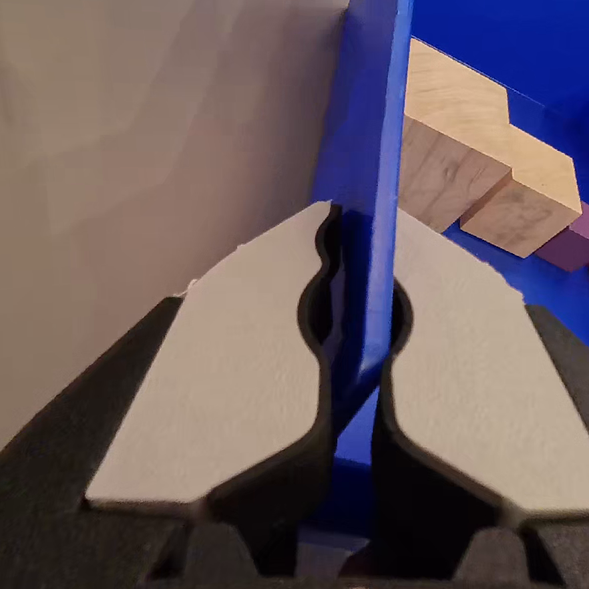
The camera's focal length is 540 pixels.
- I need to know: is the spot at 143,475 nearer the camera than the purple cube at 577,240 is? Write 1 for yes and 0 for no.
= 1
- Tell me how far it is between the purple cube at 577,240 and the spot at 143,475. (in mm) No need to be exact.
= 238
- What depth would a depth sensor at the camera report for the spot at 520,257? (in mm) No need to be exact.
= 255
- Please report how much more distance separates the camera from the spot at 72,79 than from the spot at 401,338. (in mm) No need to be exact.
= 118
